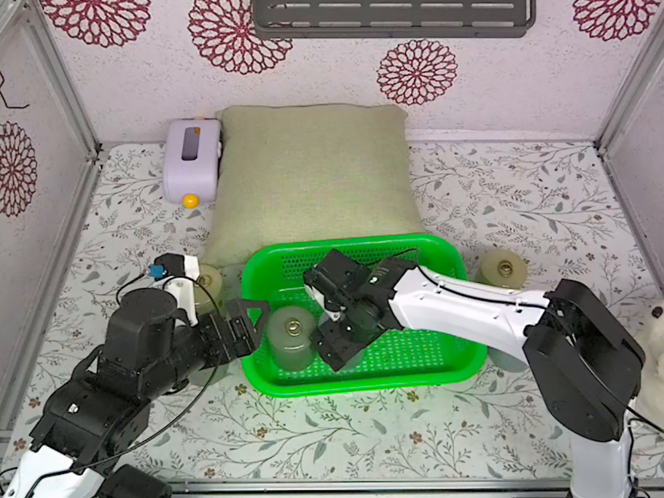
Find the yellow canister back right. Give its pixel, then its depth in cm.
(503, 267), 92.2 cm
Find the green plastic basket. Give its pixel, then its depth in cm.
(272, 271), 93.8 cm
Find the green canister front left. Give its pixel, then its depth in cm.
(290, 330), 84.8 cm
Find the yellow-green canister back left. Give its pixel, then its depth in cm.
(210, 281), 90.6 cm
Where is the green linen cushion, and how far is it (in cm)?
(315, 170), 103.9 cm
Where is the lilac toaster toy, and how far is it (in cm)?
(193, 148), 109.8 cm
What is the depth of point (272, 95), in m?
1.191
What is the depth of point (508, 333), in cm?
53.3
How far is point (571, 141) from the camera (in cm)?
125.7
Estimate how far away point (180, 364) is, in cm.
60.7
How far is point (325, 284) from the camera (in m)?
0.745
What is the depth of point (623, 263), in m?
1.044
